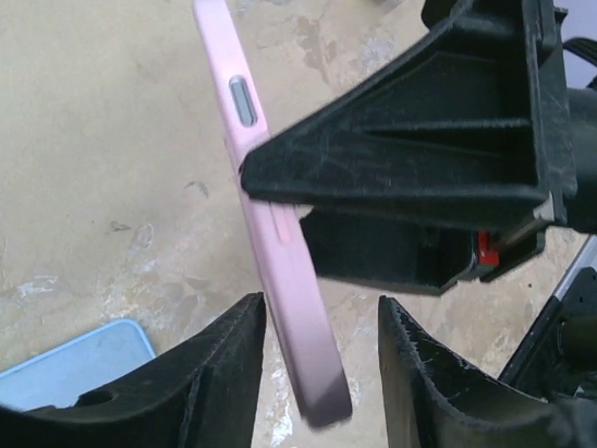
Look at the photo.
**What is the distance between the camera and pixel (445, 86)? A rough figure will do.**
14 cm

**What's the range from the camera to pixel (147, 147)? A rough figure will do.**
39 cm

**Estimate depth: pixel (409, 196). A rough figure will do.**
12 cm

**distance camera pixel (473, 10)
A rough figure will do.**
14 cm

**i need the depth for pixel (260, 161)
A rough figure will do.**
13 cm

**From the camera, how far is pixel (10, 280)? A rough figure will do.**
34 cm

**Depth estimate for pixel (455, 86), please. A rough figure will do.**
14 cm

